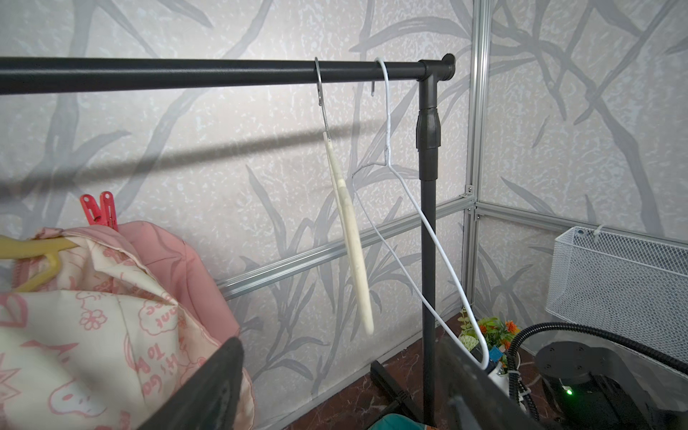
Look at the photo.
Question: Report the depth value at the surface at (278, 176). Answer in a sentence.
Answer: The surface at (278, 176) sits about 49.8 cm away.

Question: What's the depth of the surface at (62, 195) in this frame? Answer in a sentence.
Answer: It's about 35.3 cm away.

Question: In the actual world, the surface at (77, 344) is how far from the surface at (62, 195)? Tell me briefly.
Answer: Estimated: 30.7 cm.

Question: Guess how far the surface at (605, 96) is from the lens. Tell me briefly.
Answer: About 48.8 cm.

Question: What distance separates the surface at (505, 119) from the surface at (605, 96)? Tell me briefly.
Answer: approx 19.2 cm

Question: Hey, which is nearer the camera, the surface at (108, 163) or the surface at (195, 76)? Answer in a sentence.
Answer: The surface at (195, 76) is the nearer one.

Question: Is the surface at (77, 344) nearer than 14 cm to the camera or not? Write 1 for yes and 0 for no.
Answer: 0

